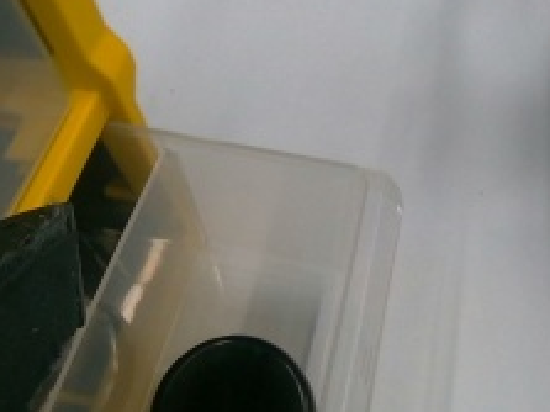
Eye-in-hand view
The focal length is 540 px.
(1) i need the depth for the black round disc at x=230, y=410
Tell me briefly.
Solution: 0.199 m.
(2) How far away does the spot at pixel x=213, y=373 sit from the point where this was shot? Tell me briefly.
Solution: About 0.205 m from the camera.
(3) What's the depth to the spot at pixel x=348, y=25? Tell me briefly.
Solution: Somewhere near 0.345 m.
